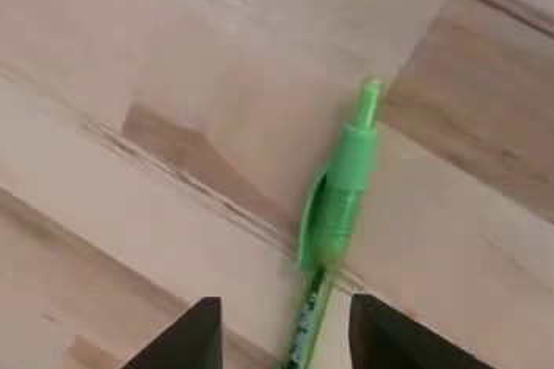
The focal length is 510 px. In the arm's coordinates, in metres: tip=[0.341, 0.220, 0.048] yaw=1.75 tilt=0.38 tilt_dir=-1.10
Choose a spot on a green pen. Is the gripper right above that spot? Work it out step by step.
Green pen: pixel (320, 299)
Going straight down, the gripper lands at: (329, 228)
Error right in the picture ≈ -0.001 m
Error up in the picture ≈ -0.025 m
Picture right, in the arm's axes = (cos(yaw), sin(yaw)) = (cos(1.75), sin(1.75)) = (-0.178, 0.984)
Picture up, in the arm's axes = (-sin(yaw), cos(yaw)) = (-0.984, -0.178)
Move = error right · picture right + error up · picture up = -0.001 · (-0.178, 0.984) + (-0.025) · (-0.984, -0.178) = (0.025, 0.003) m
New position = tip + move = (0.341, 0.220) + (0.025, 0.003) = (0.366, 0.223) m
Length of the move = √(0.025² + 0.003²) = 0.025 m
Lined up (within 0.02 m)? 0.025 ≥ 0.02, so no
